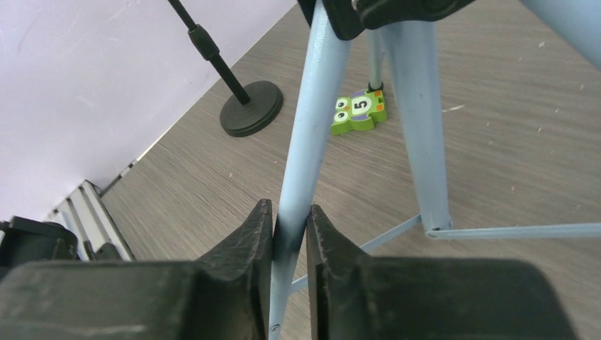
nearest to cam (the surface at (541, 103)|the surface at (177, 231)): surface at (541, 103)
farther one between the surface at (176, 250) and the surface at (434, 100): surface at (176, 250)
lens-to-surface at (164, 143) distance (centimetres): 54.8
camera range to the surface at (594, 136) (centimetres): 26.3
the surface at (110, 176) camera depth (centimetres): 61.3
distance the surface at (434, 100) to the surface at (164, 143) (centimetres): 50.8
